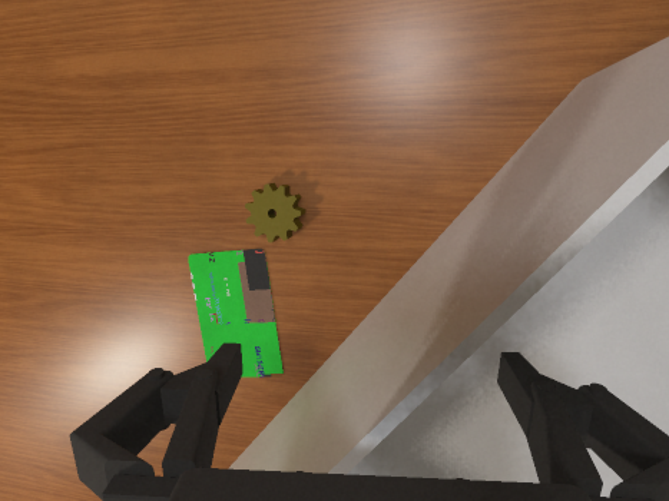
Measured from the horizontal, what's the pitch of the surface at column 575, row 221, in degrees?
89
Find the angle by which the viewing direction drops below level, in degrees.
72
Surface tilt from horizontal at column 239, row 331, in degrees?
0
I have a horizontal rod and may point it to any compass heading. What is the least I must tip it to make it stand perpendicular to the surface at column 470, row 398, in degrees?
90
